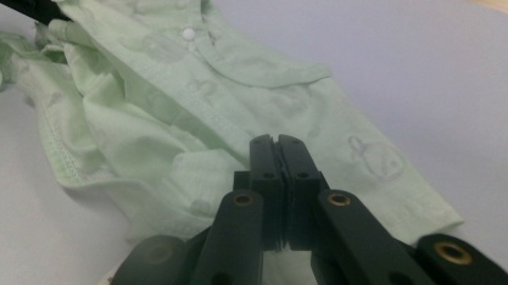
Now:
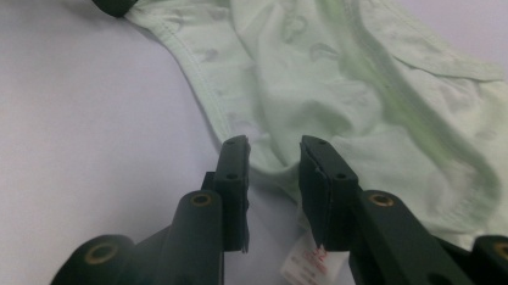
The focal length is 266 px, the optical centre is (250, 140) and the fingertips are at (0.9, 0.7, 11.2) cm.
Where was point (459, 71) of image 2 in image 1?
[288, 79]
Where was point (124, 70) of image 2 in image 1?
out of view
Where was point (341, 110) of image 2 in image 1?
[173, 142]
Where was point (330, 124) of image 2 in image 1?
[168, 155]
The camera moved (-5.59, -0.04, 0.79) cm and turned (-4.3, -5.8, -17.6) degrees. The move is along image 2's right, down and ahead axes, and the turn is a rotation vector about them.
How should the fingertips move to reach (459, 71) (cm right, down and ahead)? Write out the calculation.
Match in image 1: (288, 79)
Lens distortion: small
With the camera's turn undone = (288, 79) rotated by (4.3, 5.8, 17.6) degrees = (337, 75)
Disparity in x = 337 − 459 = -122 px
Pixels from centre = 337 − 250 = 87 px
Depth = (focal length × move right − pixels from centre × move ahead) ÷ disparity = (266 × (-5.59) − 87 × 0.79) ÷ (-122) = (-1486.94 − 68.73) ÷ (-122) = -1555.67 ÷ (-122) = 12.8 cm
Right of the camera ≈ 10.2 cm
Down from the camera ≈ -3.4 cm
From the fingertips = (right, down, depth) − fingertips = (10.2, -3.4, 12.8) − (0.9, 0.7, 11.2) = (9.3, -4.1, 1.6) cm
Between the fingers? no
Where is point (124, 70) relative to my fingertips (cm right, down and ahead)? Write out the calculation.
Match in image 1: out of view, so can't triangulate
Estimated depth ≈ 13.9 cm
Right of the camera = (x − centre x) × depth ÷ focal length = (124 − 250) × 13.9 ÷ 266 = -6.6 cm
Down from the camera = (y − centre y) × depth ÷ focal length = (70 − 140) × 13.9 ÷ 266 = -3.7 cm
From the fingertips = (right, down, depth) − fingertips = (-6.6, -3.7, 13.9) − (0.9, 0.7, 11.2) = (-7.5, -4.4, 2.7) cm
Between the fingers? no
